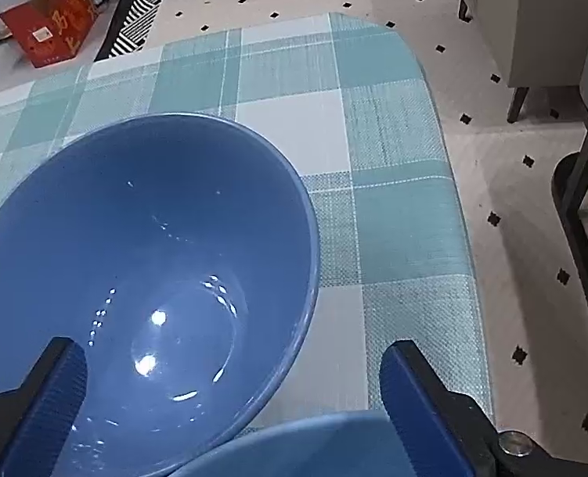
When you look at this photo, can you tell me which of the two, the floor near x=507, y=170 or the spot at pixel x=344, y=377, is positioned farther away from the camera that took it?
In this photo, of the floor near x=507, y=170 and the spot at pixel x=344, y=377, the more distant one is the floor near x=507, y=170.

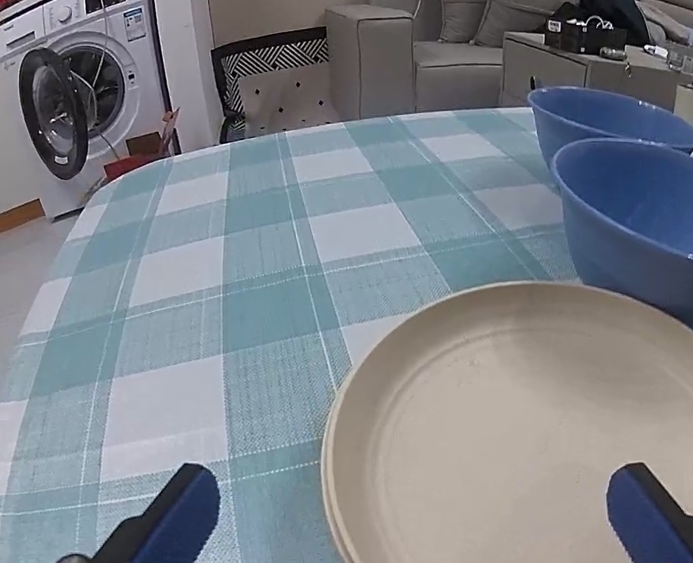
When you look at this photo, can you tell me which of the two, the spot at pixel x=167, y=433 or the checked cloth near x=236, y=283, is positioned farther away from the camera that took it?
In this photo, of the spot at pixel x=167, y=433 and the checked cloth near x=236, y=283, the more distant one is the checked cloth near x=236, y=283.

